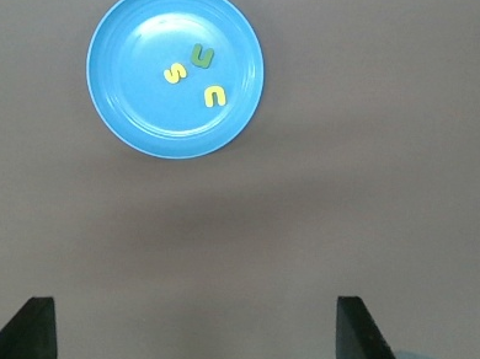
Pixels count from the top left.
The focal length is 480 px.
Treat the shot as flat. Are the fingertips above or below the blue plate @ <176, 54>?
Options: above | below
below
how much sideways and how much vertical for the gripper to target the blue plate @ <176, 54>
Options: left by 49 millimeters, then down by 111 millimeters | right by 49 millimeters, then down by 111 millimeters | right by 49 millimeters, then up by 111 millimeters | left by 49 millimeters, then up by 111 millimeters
left by 49 millimeters, then up by 111 millimeters
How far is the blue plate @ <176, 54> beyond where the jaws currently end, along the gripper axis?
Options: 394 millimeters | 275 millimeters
394 millimeters
